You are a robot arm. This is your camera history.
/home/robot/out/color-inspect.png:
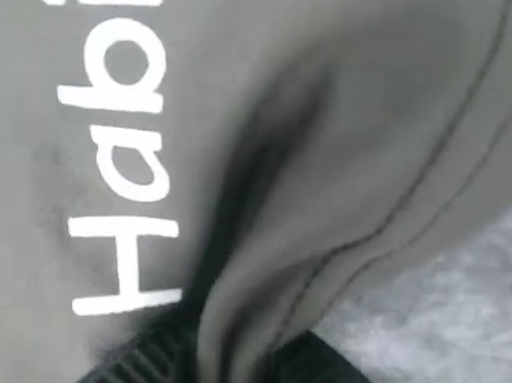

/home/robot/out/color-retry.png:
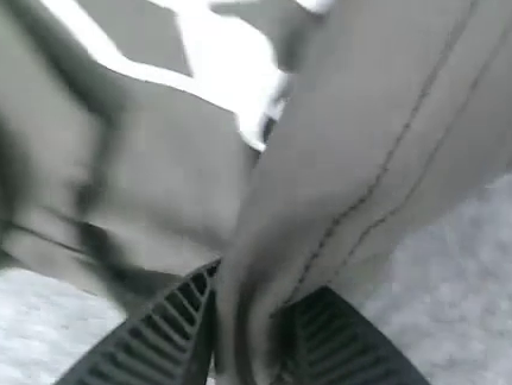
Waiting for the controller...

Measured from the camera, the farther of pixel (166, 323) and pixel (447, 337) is pixel (447, 337).
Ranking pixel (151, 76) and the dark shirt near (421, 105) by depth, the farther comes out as pixel (151, 76).
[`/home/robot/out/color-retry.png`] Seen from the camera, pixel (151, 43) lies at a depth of 13.5 centimeters.
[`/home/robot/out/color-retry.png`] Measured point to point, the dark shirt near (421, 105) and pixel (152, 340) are 6.7 centimeters apart.
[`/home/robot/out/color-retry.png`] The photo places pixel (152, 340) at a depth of 10.1 centimeters.
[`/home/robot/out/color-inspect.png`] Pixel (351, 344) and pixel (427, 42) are 6.2 centimeters apart.
